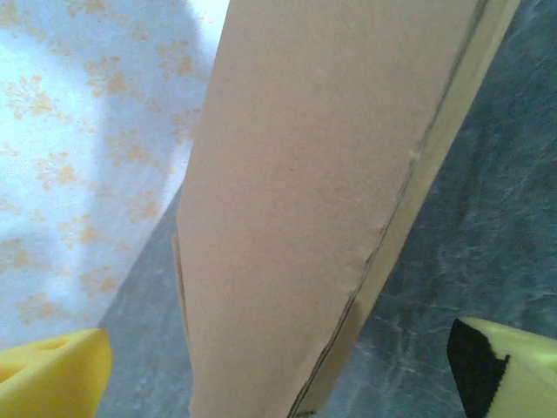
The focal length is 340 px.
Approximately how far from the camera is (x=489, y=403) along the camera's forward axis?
0.248 feet

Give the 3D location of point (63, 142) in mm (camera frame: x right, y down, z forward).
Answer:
(-280, -90, 451)

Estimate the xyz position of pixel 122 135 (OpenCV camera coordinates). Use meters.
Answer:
(-0.214, -0.104, 0.479)

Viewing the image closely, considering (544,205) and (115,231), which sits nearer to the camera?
(544,205)

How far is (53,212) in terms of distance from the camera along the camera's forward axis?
0.479 metres

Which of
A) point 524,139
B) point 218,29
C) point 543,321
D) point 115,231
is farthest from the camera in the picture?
point 115,231

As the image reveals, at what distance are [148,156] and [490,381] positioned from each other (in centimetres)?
50.3

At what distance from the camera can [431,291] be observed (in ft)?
0.619

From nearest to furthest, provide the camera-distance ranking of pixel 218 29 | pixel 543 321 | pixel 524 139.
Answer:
pixel 543 321, pixel 524 139, pixel 218 29

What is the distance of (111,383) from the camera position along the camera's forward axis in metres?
0.441

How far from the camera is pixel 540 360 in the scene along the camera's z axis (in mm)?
65

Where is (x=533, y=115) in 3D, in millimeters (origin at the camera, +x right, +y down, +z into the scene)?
(141, -51, 185)

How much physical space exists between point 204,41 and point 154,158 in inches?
7.14

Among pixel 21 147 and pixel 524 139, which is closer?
pixel 524 139

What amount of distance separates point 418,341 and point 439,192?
88mm

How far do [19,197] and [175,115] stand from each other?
0.235 metres

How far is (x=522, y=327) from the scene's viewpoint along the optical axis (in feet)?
0.500

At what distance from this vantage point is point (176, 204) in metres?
0.523

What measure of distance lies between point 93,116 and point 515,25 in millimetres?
462

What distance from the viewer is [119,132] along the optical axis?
1.562 ft

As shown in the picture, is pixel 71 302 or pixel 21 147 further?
pixel 71 302

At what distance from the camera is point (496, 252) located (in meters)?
0.172

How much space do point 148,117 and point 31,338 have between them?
393 mm
